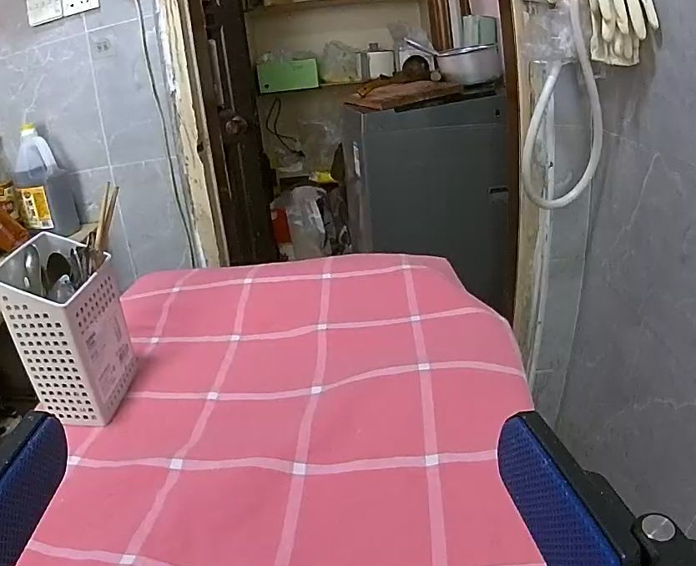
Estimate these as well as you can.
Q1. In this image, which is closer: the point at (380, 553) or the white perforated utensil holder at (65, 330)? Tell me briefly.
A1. The point at (380, 553), it seems.

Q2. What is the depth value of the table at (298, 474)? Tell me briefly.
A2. Somewhere near 0.378 m.

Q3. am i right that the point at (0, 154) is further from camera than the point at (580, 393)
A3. no

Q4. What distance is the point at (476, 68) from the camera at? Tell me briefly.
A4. Roughly 1.410 m.

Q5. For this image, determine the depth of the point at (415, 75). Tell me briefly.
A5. The depth is 1.582 m.

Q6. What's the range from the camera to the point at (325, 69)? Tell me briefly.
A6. 2.103 m, roughly.

